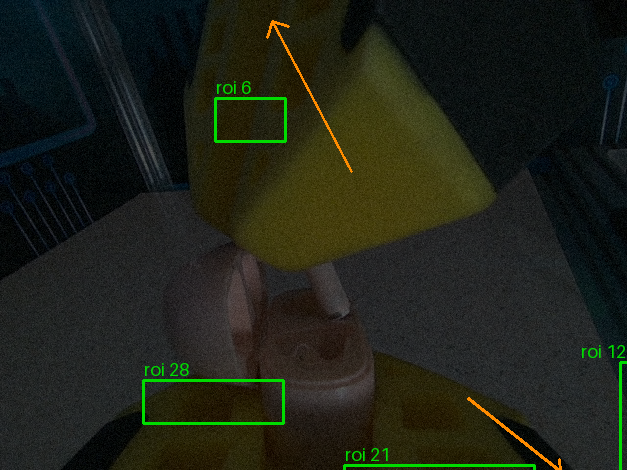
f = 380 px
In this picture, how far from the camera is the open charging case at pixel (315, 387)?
~0.058 m.

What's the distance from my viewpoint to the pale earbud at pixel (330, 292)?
~0.076 m.

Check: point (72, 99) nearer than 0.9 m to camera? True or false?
True.

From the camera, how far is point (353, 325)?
~0.074 m.

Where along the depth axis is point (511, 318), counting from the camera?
~0.290 m.

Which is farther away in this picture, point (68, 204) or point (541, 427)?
Point (68, 204).

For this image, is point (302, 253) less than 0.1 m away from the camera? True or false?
True.

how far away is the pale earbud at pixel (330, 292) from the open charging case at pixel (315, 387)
~0.021 m.

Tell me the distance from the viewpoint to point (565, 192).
~0.467 m.

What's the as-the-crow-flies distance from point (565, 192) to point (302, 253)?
~0.513 m.

